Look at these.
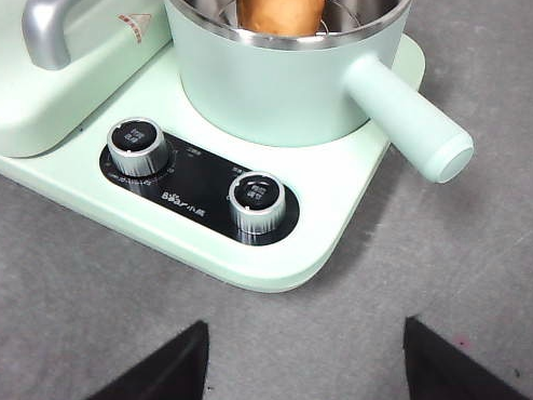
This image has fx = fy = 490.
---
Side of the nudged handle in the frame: right.
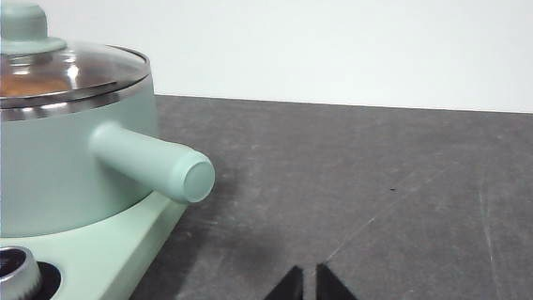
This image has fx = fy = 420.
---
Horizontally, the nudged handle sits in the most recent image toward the left.
